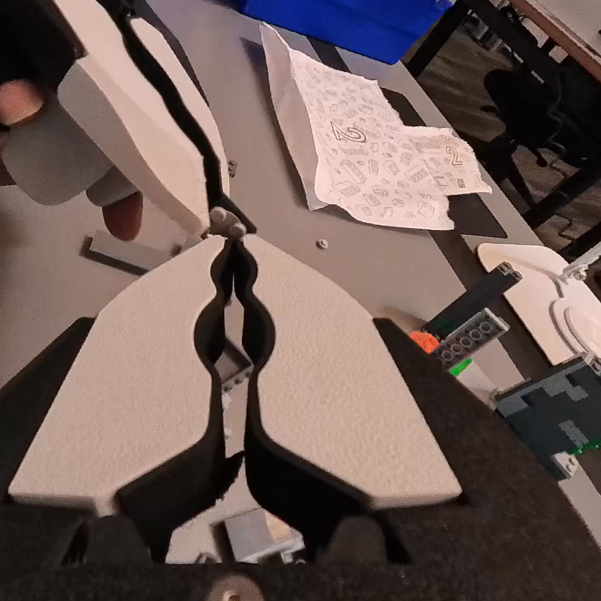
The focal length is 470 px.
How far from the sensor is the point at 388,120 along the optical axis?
21.11 inches

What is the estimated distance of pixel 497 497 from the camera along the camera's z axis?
0.230 ft

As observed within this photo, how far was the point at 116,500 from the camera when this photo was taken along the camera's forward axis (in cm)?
6.2

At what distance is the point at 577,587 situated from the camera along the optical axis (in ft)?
0.20

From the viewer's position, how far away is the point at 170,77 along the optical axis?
15.1 cm

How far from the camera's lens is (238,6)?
1.797 feet

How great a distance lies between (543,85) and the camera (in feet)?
6.79

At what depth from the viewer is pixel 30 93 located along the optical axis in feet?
0.41
